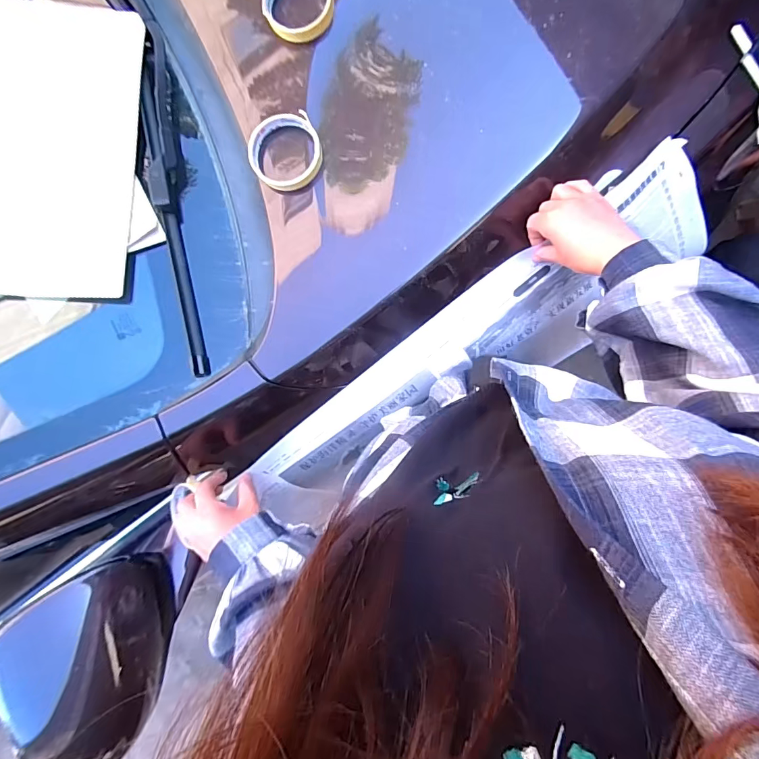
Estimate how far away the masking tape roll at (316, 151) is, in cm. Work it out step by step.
Edge pixels: (285, 112), (285, 193)
Physical size ≈ 9.8 cm
Size in pixels = 193 - 112 = 81 px
Focal length ≈ 410 px
Depth = focal length · physical size / size in pixels = 410 · 9.8 / 81 = 49.6 cm
